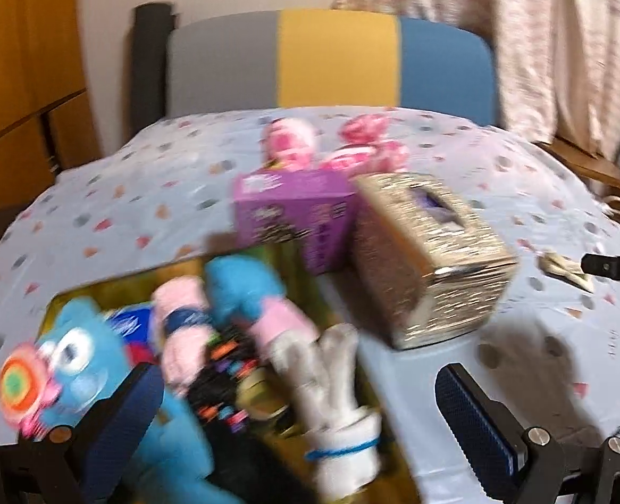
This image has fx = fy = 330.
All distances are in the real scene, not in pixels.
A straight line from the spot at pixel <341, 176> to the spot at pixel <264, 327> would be one hundred eighty-four millimetres long.
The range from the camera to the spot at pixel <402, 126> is seven hundred ninety-six millimetres.
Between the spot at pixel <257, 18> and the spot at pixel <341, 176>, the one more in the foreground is the spot at pixel <341, 176>.
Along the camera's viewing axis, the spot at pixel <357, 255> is three hundred forty-six millimetres out.
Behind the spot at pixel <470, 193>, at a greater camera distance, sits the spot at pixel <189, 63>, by three hundred forty-two millimetres.
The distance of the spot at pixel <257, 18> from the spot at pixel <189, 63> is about two hundred sixty-eight millimetres.
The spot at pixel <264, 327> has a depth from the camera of two hundred forty-nine millimetres.
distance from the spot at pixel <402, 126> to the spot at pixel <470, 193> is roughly three hundred thirty-one millimetres
